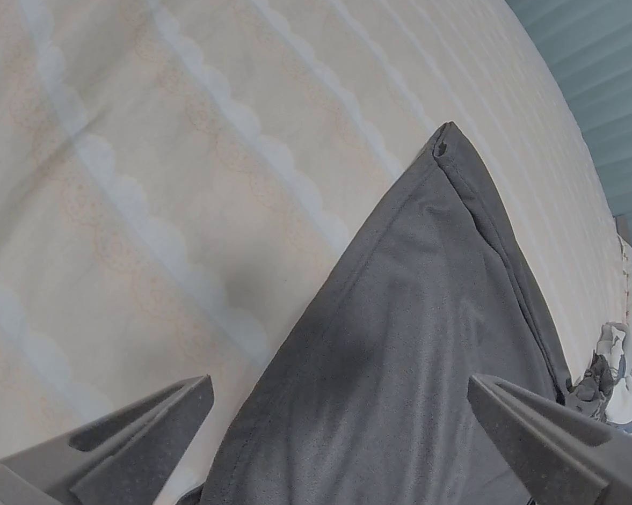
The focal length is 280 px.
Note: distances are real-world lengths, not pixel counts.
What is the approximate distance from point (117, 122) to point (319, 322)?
14.9 cm

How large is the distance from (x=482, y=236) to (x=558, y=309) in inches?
9.87

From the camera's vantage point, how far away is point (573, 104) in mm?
902

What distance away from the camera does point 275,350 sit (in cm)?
13.8

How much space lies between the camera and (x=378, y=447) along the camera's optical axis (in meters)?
0.15

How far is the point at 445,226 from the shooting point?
0.20 meters

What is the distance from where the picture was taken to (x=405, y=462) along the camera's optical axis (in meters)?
0.16

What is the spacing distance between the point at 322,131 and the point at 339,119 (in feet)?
0.06

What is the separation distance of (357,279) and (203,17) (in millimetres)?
198

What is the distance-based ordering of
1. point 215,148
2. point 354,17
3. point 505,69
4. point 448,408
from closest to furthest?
point 215,148
point 448,408
point 354,17
point 505,69

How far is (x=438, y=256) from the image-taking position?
195mm

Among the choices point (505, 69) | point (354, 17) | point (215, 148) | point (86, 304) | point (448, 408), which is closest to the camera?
point (86, 304)

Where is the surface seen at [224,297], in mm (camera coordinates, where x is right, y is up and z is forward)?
(-44, -22, 132)

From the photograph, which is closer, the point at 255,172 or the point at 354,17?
the point at 255,172

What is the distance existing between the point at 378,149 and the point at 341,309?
0.12 metres

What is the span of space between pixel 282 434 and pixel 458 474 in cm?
17.7

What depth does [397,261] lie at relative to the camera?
0.586 feet

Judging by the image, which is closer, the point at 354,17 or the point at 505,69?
the point at 354,17

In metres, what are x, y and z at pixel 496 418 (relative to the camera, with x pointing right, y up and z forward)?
(0.054, -0.051, 0.067)

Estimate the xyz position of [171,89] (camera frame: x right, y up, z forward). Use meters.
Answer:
(-0.082, 0.089, 0.131)

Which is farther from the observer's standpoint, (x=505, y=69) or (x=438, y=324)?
(x=505, y=69)

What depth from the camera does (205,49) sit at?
0.14 metres

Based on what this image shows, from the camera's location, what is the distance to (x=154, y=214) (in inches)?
4.82
